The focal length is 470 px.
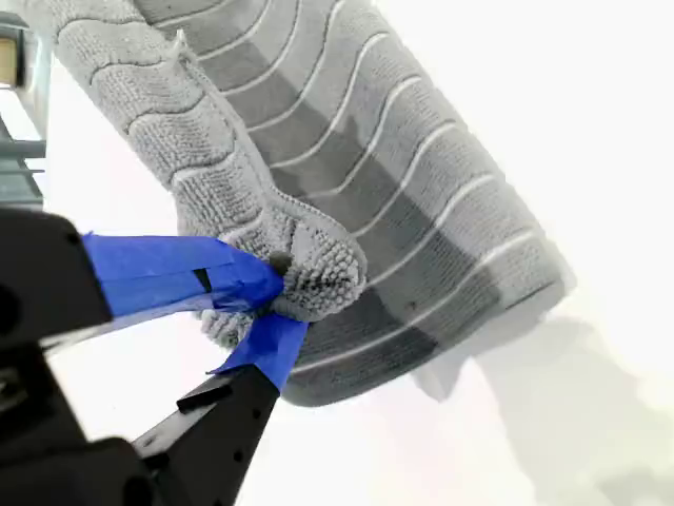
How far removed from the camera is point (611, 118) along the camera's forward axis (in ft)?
0.520

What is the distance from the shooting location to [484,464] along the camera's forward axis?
0.701ft

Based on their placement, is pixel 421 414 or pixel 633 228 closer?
pixel 633 228

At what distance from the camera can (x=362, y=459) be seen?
262 millimetres

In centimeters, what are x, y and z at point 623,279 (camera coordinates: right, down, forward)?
(9.7, 0.9, 16.4)

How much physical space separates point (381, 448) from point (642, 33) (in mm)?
213

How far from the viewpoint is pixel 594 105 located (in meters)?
0.161

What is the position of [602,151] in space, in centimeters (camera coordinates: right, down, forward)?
(8.9, -3.4, 16.2)

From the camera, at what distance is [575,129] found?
167 millimetres

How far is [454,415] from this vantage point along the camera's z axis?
220 millimetres

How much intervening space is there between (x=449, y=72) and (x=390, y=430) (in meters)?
0.174

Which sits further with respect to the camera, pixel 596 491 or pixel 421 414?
pixel 421 414

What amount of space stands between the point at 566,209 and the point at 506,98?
0.048 m

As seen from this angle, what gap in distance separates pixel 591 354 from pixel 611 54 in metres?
0.104

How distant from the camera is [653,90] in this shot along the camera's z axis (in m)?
0.149

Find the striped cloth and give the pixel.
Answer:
(400, 179)

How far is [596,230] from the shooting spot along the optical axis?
0.547 ft

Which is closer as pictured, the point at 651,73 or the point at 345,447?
the point at 651,73
